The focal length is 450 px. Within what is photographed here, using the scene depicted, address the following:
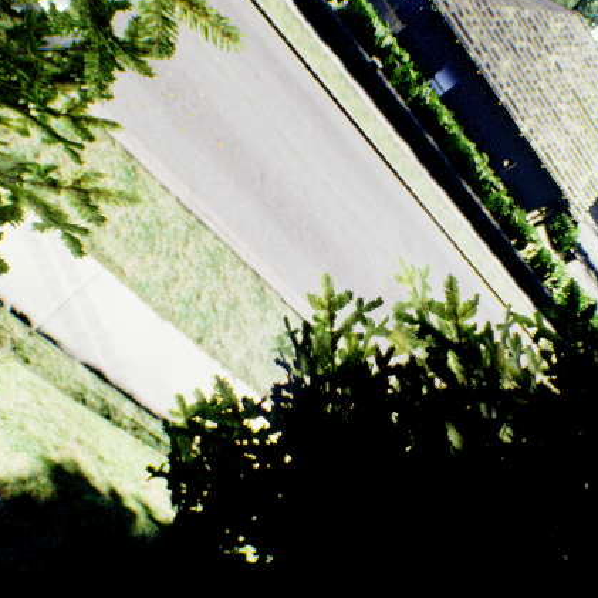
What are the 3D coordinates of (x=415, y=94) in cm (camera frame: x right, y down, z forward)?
(461, -806, 1724)

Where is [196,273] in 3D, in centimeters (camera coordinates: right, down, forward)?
(-150, -40, 706)

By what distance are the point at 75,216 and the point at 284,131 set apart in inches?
253

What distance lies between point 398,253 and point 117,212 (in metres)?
7.95

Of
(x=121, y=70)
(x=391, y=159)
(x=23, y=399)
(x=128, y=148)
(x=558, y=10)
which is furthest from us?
(x=558, y=10)

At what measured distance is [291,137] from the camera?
37.2ft

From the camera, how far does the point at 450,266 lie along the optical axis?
15006 mm

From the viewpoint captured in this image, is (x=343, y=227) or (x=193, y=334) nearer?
(x=193, y=334)

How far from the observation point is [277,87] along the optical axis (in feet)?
39.5

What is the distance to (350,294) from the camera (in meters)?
2.63

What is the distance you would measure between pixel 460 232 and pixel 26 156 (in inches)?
583

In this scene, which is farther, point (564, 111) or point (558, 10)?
point (558, 10)

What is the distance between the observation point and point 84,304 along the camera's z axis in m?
5.69

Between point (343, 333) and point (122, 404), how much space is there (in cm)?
368

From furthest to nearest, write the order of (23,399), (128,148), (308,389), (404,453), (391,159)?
(391,159)
(128,148)
(23,399)
(308,389)
(404,453)

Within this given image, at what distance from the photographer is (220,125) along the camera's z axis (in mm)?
9450

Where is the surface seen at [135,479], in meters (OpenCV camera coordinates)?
(-1.52, 1.71, 4.60)

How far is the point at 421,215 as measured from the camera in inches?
601

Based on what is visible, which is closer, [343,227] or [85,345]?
[85,345]

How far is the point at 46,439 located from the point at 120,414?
125 cm

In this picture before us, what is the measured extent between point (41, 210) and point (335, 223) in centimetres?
847

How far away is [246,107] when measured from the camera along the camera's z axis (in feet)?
34.4

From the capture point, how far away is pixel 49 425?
440 cm
